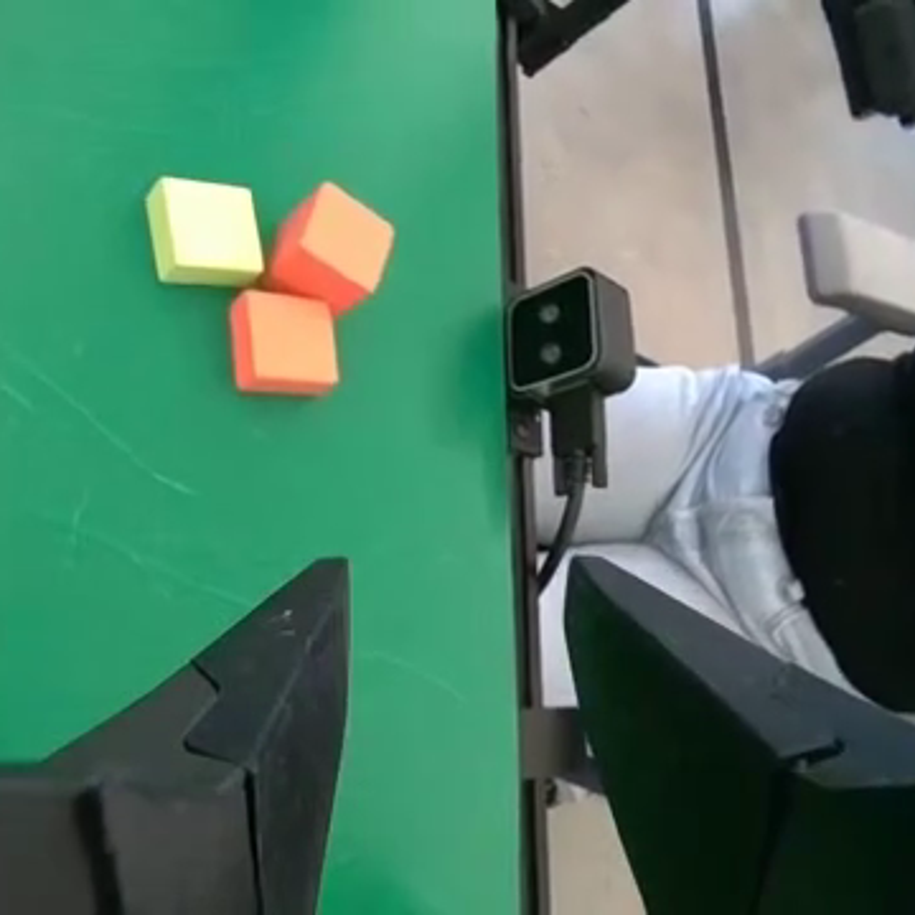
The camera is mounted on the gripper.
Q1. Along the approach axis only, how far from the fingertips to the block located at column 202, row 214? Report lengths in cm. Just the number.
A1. 16.4

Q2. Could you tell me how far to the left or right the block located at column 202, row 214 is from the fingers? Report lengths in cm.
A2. 6.5 to the left

